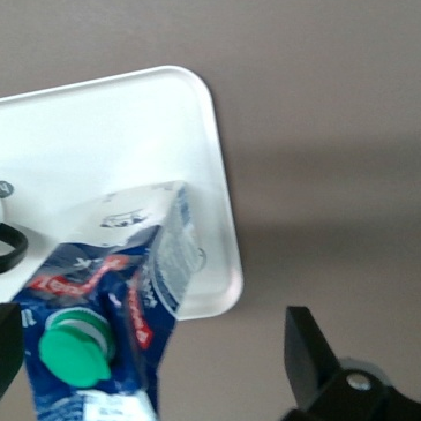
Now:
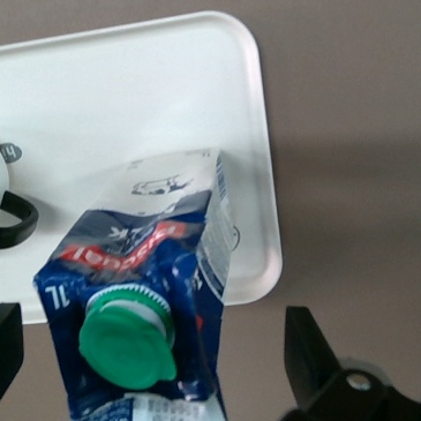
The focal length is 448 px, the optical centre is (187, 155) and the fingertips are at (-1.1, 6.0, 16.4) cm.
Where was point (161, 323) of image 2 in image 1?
[102, 337]
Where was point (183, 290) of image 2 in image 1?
[118, 311]
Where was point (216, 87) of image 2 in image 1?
[177, 128]
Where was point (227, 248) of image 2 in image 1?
[189, 269]
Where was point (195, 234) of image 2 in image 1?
[133, 266]
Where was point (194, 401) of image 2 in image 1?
[128, 396]
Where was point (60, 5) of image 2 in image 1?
[42, 62]
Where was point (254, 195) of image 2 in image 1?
[216, 221]
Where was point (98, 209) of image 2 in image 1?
[69, 242]
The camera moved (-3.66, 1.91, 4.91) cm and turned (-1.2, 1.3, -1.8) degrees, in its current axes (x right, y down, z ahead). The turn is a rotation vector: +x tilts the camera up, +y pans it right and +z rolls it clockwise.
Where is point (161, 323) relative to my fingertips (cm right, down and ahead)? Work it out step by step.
Match in image 1: (102, 337)
Lens distortion: small
Without the rotation = (102, 337) rotated by (1.2, -1.3, 1.8) degrees = (87, 324)
Disparity in x = 87 − 161 = -74 px
Pixels from centre = 87 − 187 = -100 px
Depth = (focal length × move right − pixels from centre × move ahead) / disparity = (448 × (-3.66) − (-100) × 4.91) / (-74) = (-1639.68 − (-491)) / (-74) = -1148.68 / (-74) = 15.5 cm
Right of the camera = (x − centre x) × depth / focal length = (161 − 187) × 15.5 / 448 = -0.9 cm
Down from the camera = (y − centre y) × depth / focal length = (323 − 155) × 15.5 / 448 = 5.8 cm
Offset = (right, down, depth) − fingertips = (-0.9, 5.8, 15.5) − (-1.1, 6.0, 16.4) = (0.2, -0.2, -0.9) cm
Is that point where the fingertips would close? yes
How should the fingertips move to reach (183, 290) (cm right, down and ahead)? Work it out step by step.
Match in image 1: (118, 311)
Lens distortion: small
Without the rotation = (118, 311) rotated by (1.2, -1.3, 1.8) degrees = (103, 299)
Disparity in x = 103 − 183 = -80 px
Pixels from centre = 103 − 187 = -84 px
Depth = (focal length × move right − pixels from centre × move ahead) / disparity = (448 × (-3.66) − (-84) × 4.91) / (-80) = (-1639.68 − (-412.44)) / (-80) = -1227.24 / (-80) = 15.3 cm
Right of the camera = (x − centre x) × depth / focal length = (183 − 187) × 15.3 / 448 = -0.1 cm
Down from the camera = (y − centre y) × depth / focal length = (290 − 155) × 15.3 / 448 = 4.6 cm
Offset = (right, down, depth) − fingertips = (-0.1, 4.6, 15.3) − (-1.1, 6.0, 16.4) = (1.0, -1.4, -1.1) cm
Is that point where the fingertips would close? maybe
